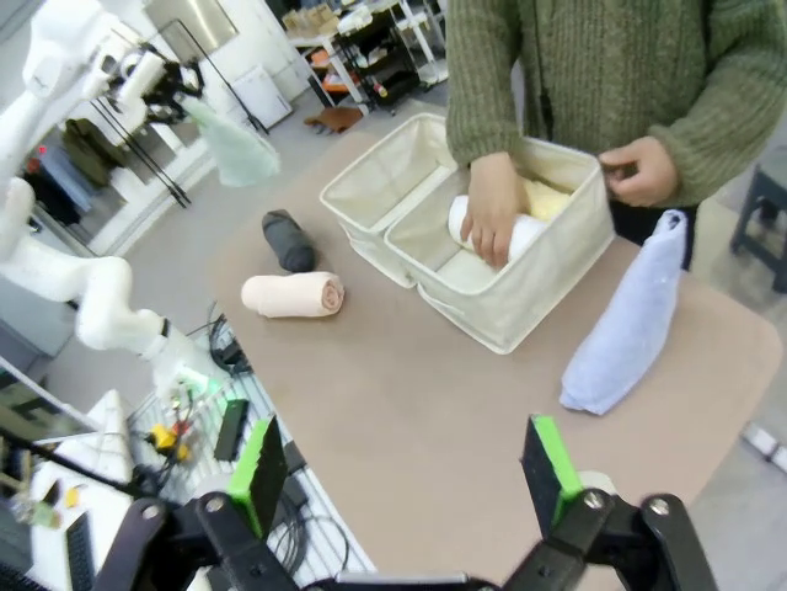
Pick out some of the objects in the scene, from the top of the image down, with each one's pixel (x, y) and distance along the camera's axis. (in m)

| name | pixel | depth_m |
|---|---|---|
| brown cardboard box | [292, 21] | 2.823 |
| brown cardboard box | [331, 26] | 2.714 |
| beige fabric storage box | [408, 164] | 0.887 |
| yellow rolled towel | [546, 202] | 0.653 |
| dark gray rolled cloth | [294, 250] | 0.880 |
| pink rolled towel | [311, 294] | 0.769 |
| beige fabric storage box | [498, 309] | 0.548 |
| light blue rolled towel | [632, 331] | 0.456 |
| black keyboard | [79, 542] | 0.848 |

